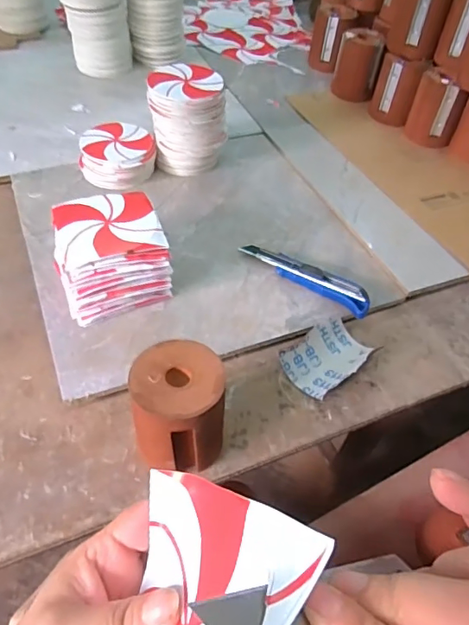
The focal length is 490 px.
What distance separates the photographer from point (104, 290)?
0.508 meters

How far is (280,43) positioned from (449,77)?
0.414 metres

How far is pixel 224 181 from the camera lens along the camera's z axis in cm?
71.2

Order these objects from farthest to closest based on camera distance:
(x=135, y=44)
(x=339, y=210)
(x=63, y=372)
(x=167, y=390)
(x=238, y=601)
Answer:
(x=135, y=44) > (x=339, y=210) > (x=63, y=372) > (x=167, y=390) > (x=238, y=601)

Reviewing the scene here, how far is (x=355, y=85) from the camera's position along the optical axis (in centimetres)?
87.4

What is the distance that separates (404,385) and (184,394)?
25.5 centimetres

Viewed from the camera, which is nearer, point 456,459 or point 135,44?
point 456,459

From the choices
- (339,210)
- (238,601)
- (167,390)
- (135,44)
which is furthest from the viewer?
(135,44)

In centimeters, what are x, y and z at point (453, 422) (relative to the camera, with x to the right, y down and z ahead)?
(47.6, 23.9, 107.2)

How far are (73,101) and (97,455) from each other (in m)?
0.636

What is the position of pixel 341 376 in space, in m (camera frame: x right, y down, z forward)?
(0.109, 0.065, 0.499)

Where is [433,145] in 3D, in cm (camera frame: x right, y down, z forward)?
(32.6, -27.4, 80.8)

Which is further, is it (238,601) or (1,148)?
(1,148)

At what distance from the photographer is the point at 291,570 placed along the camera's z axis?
0.150 metres

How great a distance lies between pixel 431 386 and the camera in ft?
1.705

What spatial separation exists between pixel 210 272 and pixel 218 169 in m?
0.219

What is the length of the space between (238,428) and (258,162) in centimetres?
43.6

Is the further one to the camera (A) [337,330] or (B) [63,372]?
(A) [337,330]

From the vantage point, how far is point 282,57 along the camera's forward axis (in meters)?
0.995

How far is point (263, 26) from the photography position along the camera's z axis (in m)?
1.089

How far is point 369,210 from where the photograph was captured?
26.90 inches

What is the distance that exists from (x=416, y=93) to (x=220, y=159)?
0.342m

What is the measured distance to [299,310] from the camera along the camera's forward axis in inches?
21.98
